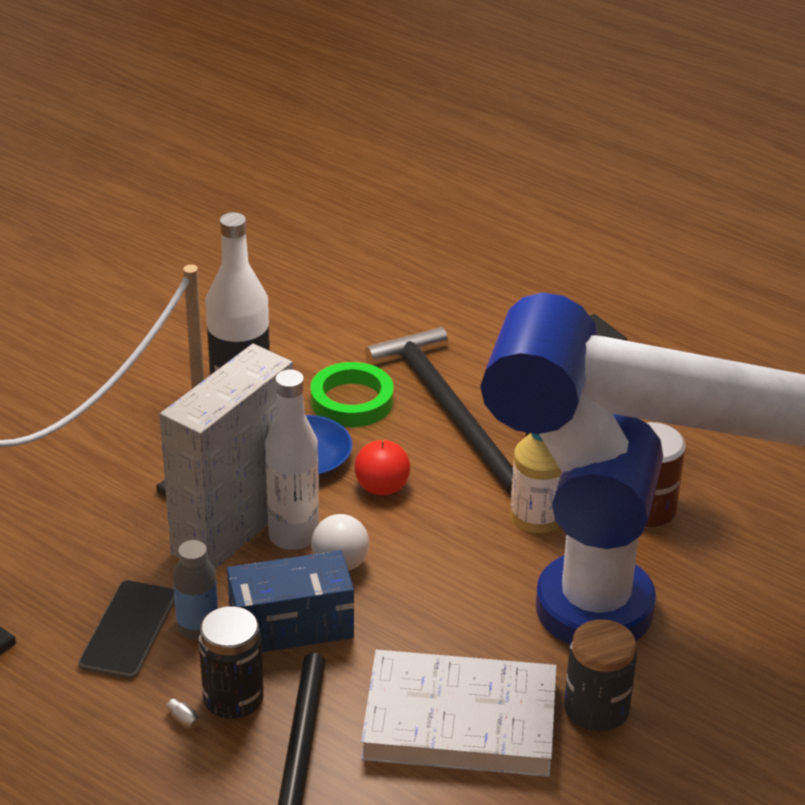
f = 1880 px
<question>What distance separates the box at <296, 599> from the camera?</question>
<answer>6.7 feet</answer>
<question>what depth is the hammer at <443, 394> at</question>
<answer>7.9 feet</answer>
<question>Range to the ball at <342, 538>?</question>
<answer>7.0 feet</answer>
<question>Find the distance between the bottle at <291, 468> and the camera.</question>
<answer>7.0 feet</answer>
<question>How far is point <445, 745> from me, looking through this camera?</question>
<answer>6.4 feet</answer>
<question>Give me the depth of point <711, 411>.</question>
<answer>6.5 feet</answer>
<question>which of point <2, 459> and point <461, 111> does the camera see from farther away</question>
<answer>Point <461, 111></answer>
<question>distance camera point <338, 443></question>
<answer>7.7 feet</answer>
